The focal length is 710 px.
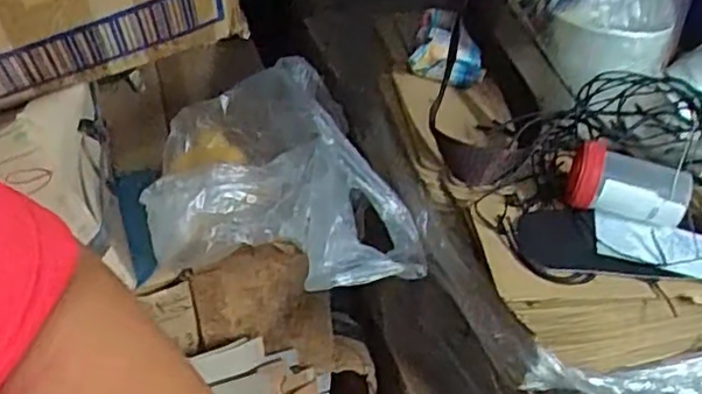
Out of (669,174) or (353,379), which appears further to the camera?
(353,379)

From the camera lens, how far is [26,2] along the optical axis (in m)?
0.382

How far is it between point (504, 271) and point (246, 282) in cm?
22.4

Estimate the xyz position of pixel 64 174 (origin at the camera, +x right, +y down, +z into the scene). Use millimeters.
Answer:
(-174, -14, 430)

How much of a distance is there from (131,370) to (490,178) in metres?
0.297

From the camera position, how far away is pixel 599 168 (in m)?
0.455

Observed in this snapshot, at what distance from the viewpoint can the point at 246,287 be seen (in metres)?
0.562

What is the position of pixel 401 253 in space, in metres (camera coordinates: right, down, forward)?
(0.034, 0.038, 0.471)

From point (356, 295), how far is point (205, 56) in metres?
0.293

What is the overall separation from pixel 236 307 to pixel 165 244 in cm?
10.3

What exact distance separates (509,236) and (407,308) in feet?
0.771

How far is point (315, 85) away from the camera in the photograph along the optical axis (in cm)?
51.8

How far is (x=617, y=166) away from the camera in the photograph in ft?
1.472

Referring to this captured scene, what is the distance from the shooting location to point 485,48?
534mm

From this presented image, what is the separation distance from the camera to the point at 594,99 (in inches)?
19.18

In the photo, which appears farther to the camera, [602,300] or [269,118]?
[269,118]

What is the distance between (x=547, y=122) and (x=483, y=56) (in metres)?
0.080

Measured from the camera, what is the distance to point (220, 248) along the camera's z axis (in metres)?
0.471

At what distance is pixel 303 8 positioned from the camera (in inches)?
28.43

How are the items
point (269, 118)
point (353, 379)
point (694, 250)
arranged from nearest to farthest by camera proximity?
point (694, 250)
point (269, 118)
point (353, 379)

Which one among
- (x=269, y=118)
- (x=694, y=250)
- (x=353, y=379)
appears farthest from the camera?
(x=353, y=379)

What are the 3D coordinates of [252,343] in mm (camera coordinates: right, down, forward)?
(-80, 119, 576)
